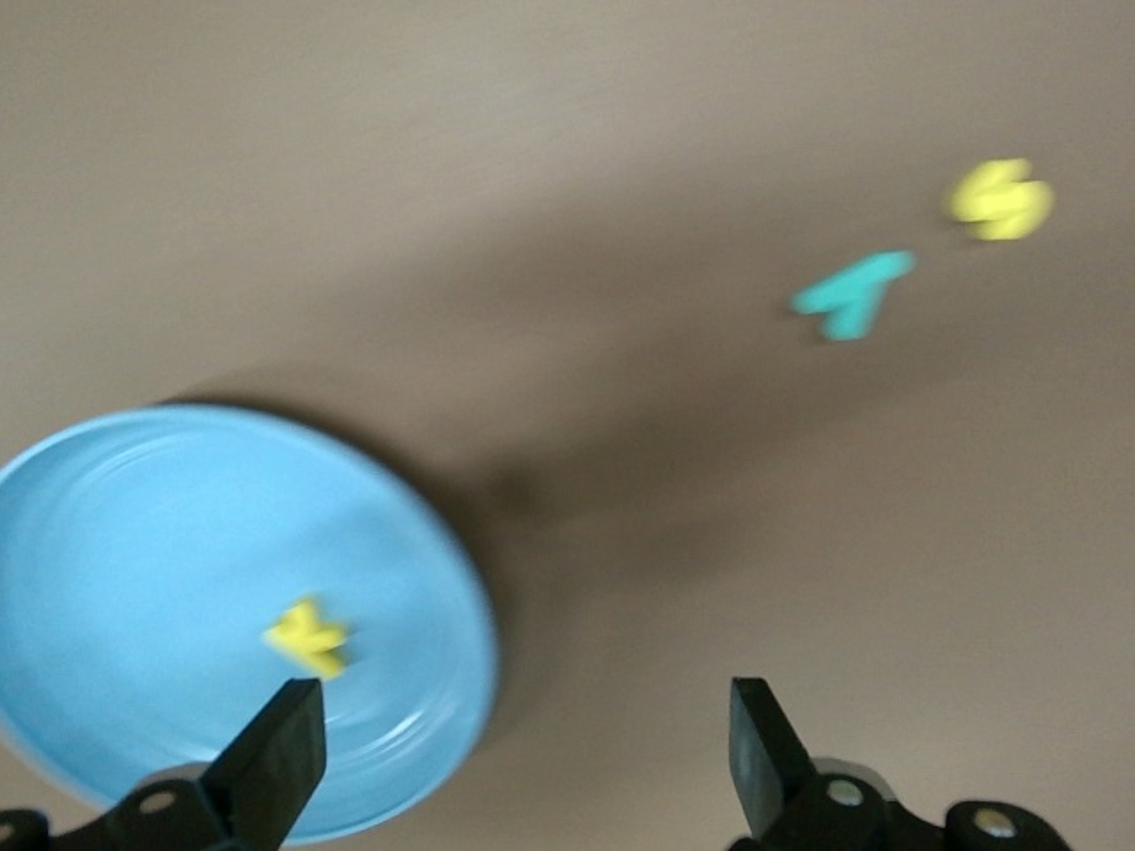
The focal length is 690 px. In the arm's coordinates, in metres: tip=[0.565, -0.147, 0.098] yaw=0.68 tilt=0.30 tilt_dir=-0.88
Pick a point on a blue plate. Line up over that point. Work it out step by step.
Blue plate: pixel (164, 530)
Where the gripper would land: (543, 494)
Error right in the image ≈ -0.143 m
Error up in the image ≈ -0.009 m
Image right, in the arm's axes = (cos(yaw), sin(yaw)) = (cos(0.68), sin(0.68)) = (0.778, 0.629)
Image up, in the arm's axes = (-sin(yaw), cos(yaw)) = (-0.629, 0.778)
Move = error right * image right + error up * image up = -0.143 * (0.778, 0.629) + (-0.009) * (-0.629, 0.778) = (-0.106, -0.097) m
Goal = tip + move = (0.565, -0.147) + (-0.106, -0.097) = (0.459, -0.244) m
Distance to move = sqrt((-0.106)^2 + (-0.097)^2) = 0.144 m
Already lined up (within 0.02 m)? 0.144 >= 0.02, so no
